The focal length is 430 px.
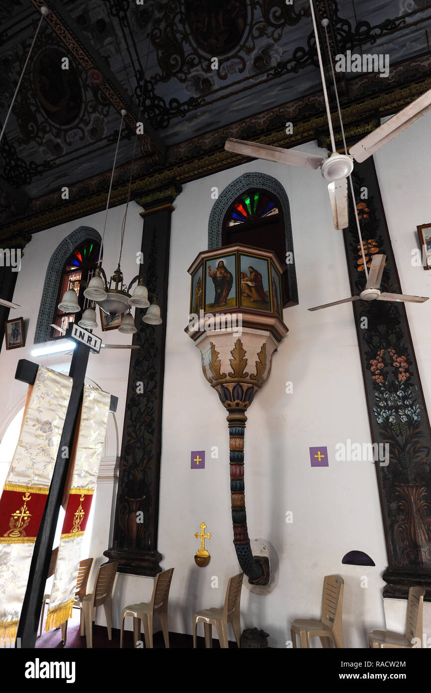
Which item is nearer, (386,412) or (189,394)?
(386,412)

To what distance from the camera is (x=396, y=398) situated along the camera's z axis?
4.66 metres

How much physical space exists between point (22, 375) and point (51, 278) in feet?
18.9

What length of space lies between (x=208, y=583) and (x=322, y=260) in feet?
13.9

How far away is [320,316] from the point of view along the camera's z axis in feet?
17.7

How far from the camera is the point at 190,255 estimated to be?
22.0 feet

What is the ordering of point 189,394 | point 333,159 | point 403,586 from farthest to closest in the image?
point 189,394 > point 403,586 > point 333,159

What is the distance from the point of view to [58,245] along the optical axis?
824 cm

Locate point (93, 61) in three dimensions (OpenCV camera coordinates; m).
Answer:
(-1.72, -4.03, 6.03)

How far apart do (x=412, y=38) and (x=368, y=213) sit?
2.77 metres

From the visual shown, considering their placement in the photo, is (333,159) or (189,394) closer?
(333,159)

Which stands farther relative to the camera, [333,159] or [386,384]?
[386,384]

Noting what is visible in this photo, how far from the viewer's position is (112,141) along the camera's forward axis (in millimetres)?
7836

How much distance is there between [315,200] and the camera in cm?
605

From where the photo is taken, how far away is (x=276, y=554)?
15.5 feet

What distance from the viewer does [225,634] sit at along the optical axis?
4.16 m

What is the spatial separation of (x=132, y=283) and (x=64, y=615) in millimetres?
3305

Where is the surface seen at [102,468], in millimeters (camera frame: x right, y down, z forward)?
(-1601, 1733, 6051)

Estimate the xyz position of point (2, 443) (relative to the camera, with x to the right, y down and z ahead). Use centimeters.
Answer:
(-360, 165, 719)

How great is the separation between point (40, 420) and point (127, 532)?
3113 millimetres

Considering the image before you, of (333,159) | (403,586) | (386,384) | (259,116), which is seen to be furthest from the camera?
(259,116)

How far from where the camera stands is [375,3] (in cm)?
581

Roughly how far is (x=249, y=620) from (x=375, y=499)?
191 cm
